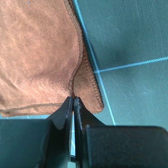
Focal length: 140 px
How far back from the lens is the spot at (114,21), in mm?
148 millimeters

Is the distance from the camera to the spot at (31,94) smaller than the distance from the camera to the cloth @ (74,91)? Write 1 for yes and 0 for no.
0

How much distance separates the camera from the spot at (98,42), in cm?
16.5 centimeters

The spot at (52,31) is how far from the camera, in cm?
18.1 centimeters

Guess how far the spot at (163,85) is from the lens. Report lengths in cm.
15.4 centimeters

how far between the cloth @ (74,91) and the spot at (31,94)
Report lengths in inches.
4.0 inches

